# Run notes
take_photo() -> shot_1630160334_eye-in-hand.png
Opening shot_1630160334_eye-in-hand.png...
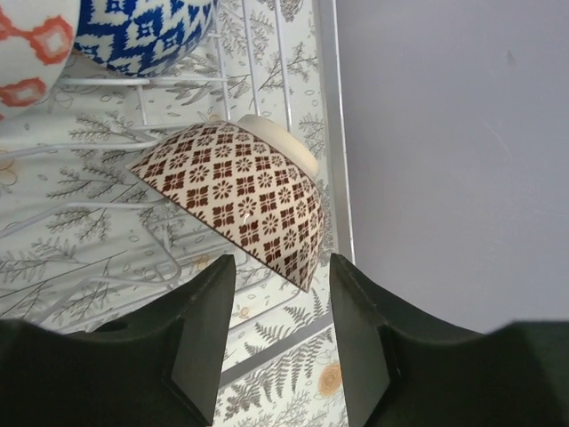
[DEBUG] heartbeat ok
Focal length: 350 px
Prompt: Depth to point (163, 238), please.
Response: 10.0 inches

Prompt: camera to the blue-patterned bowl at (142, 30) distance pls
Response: 5.9 inches

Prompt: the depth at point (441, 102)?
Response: 11.4 inches

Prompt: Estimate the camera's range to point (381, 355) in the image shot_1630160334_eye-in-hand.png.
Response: 2.7 inches

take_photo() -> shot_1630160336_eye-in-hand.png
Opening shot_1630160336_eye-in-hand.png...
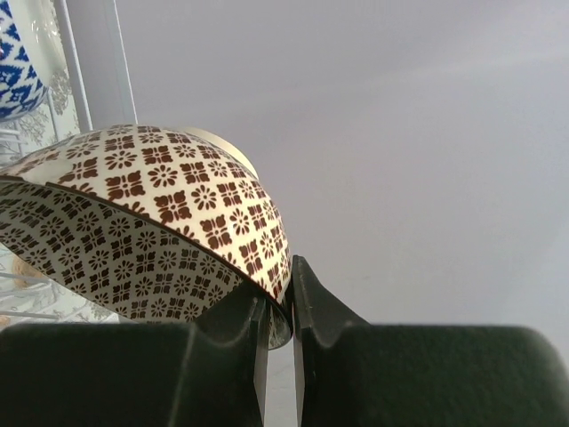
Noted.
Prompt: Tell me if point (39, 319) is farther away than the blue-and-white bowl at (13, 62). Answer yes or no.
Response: yes

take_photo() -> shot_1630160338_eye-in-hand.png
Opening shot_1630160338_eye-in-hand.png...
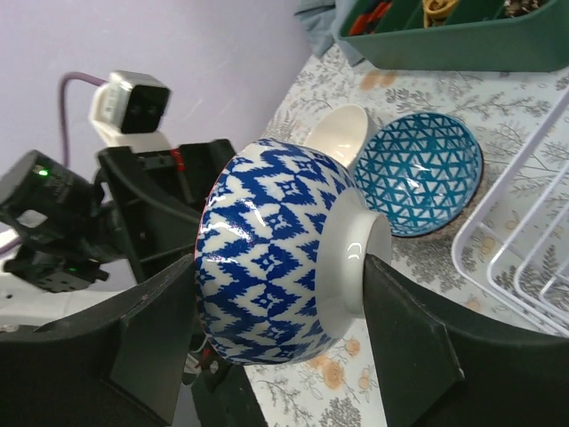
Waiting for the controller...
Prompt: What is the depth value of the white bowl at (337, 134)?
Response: 19.3 inches

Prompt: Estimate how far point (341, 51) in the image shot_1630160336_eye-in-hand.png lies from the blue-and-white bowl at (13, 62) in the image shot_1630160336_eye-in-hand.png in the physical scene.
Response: 13.4 inches

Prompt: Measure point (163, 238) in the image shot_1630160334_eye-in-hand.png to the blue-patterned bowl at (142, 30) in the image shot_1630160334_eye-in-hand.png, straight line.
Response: 5.7 inches

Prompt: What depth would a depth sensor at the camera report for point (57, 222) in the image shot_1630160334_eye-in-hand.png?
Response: 8.4 inches

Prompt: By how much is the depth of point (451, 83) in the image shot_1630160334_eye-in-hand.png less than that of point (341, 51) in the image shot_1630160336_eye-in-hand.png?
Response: 5.7 inches

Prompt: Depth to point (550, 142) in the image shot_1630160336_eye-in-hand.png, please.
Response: 16.3 inches

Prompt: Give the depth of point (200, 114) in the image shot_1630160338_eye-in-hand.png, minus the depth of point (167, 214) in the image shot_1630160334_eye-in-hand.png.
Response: 19.4 inches

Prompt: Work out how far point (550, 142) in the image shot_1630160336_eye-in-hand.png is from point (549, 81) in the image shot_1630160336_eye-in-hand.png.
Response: 2.8 inches

